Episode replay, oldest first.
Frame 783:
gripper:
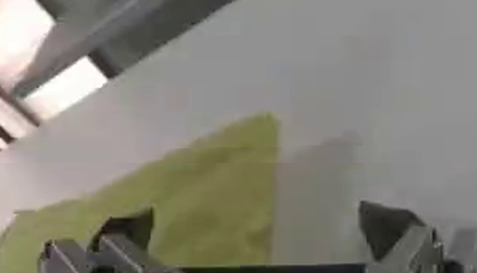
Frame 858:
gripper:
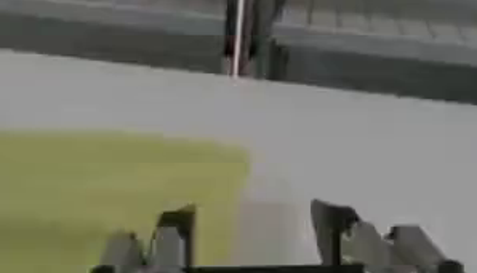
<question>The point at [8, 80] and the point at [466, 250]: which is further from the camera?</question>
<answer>point at [8, 80]</answer>
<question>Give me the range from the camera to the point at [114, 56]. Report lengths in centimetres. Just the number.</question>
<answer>139.5</answer>
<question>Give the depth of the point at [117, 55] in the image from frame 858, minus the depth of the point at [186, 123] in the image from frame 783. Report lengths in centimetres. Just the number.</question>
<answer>98.8</answer>
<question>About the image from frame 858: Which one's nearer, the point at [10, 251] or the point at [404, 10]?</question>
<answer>point at [10, 251]</answer>
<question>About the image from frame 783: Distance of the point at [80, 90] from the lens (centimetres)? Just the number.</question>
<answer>186.0</answer>
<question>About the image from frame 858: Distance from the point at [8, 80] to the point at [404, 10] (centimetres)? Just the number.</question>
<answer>88.9</answer>
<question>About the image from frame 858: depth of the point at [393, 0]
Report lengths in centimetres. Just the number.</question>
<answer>121.5</answer>
